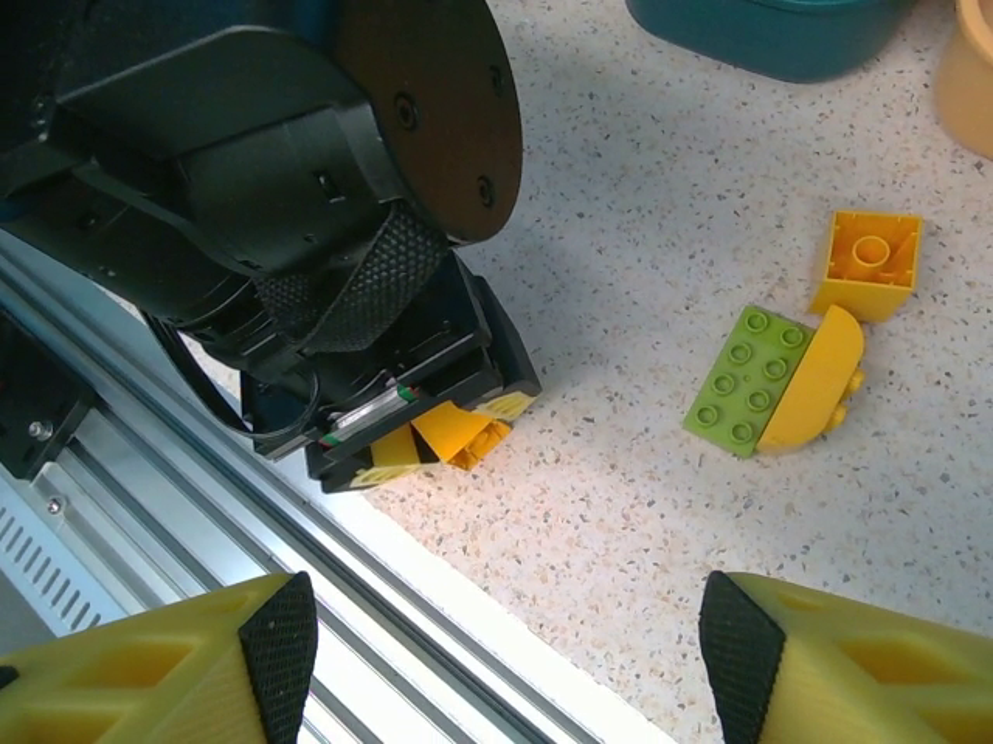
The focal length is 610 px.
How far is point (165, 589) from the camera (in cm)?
33.7
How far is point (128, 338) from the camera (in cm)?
39.6
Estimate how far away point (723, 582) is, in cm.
8.5
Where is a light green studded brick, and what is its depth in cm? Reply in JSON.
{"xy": [767, 344], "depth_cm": 27.0}
